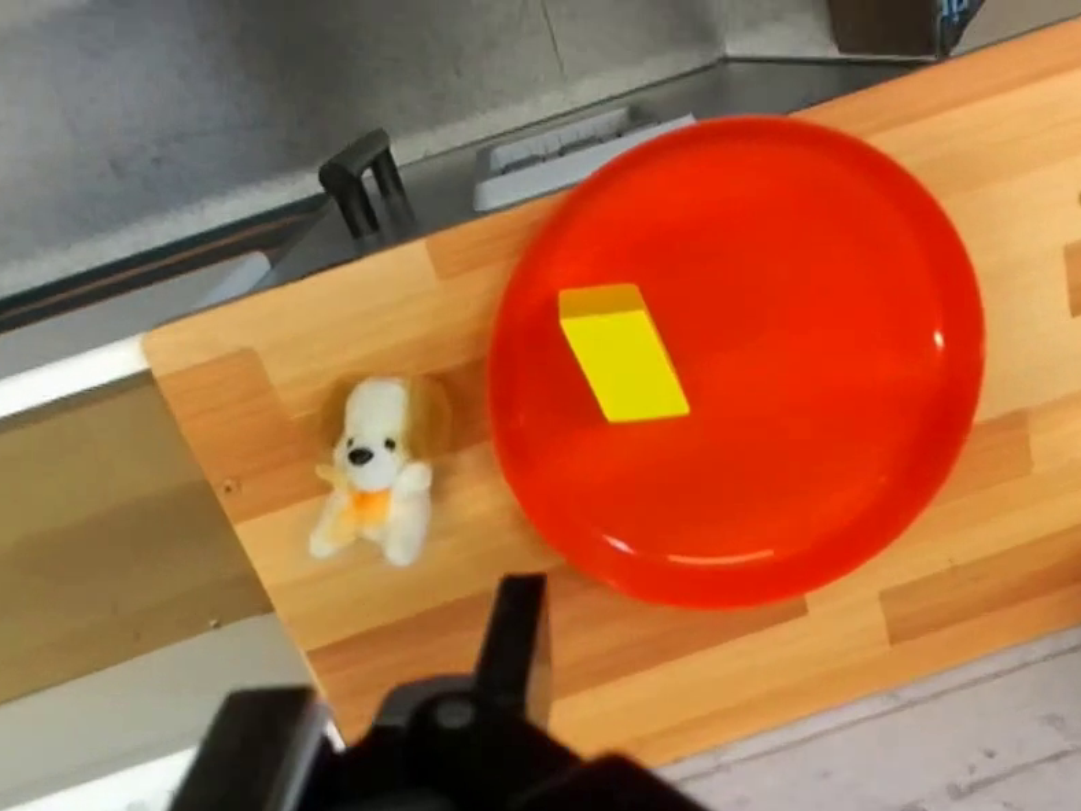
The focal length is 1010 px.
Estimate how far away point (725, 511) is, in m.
0.391
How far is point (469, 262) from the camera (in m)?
0.351
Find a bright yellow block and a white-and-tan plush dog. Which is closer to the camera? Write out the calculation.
Bright yellow block: at (605, 317), depth ≈ 30.7 cm
White-and-tan plush dog: at (398, 409), depth ≈ 34.5 cm
Comparison: 30.7 < 34.5
Closer to the camera: bright yellow block
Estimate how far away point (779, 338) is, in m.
0.368
